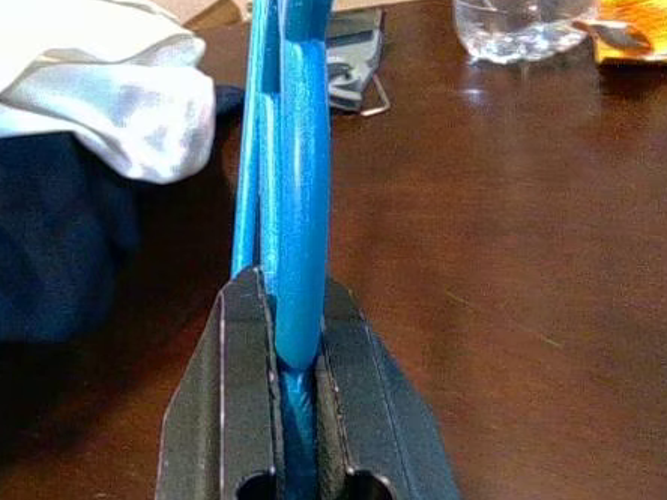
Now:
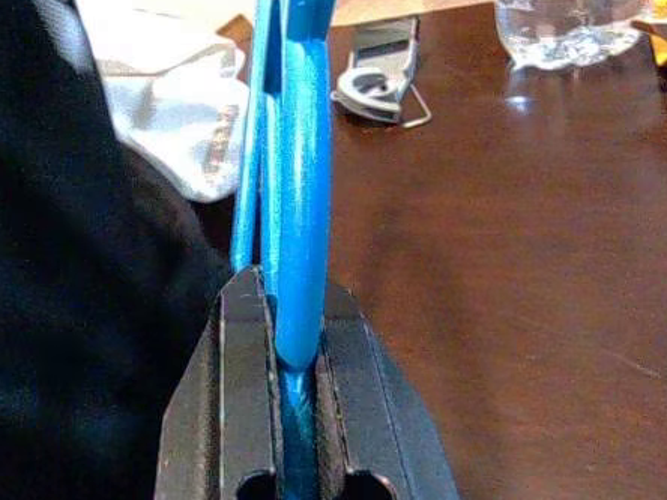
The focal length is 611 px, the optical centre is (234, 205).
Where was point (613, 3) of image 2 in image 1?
[562, 2]
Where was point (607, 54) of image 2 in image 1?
[555, 51]
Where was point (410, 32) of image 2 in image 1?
[375, 23]
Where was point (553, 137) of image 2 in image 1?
[501, 128]
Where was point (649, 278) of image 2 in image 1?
[577, 259]
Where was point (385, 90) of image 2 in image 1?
[348, 79]
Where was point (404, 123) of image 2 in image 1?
[364, 112]
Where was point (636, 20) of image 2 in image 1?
[577, 20]
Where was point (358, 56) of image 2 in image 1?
[323, 46]
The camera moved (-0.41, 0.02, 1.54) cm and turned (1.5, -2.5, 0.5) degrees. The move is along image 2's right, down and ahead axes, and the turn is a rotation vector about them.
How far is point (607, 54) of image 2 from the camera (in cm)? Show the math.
In image 1: (555, 51)
Lens distortion: small
With the camera's turn undone = (555, 51) rotated by (-1.5, 2.5, -0.5) degrees = (586, 61)
Disparity in x = 586 - 607 = -21 px
Pixels from centre = 586 - 234 = 352 px
Depth = (focal length · move right - pixels from centre · move ahead) / disparity = (611 · (-0.41) - 352 · 1.54) / (-21) = (-250.51 - 542.08) / (-21) = -792.59 / (-21) = 37.7 cm
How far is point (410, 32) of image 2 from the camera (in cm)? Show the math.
In image 1: (375, 23)
Lens distortion: small
With the camera's turn undone = (375, 23) rotated by (-1.5, 2.5, -0.5) degrees = (401, 37)
Disparity in x = 401 - 410 = -9 px, too small to triangulate
Estimated depth ≈ 45.4 cm
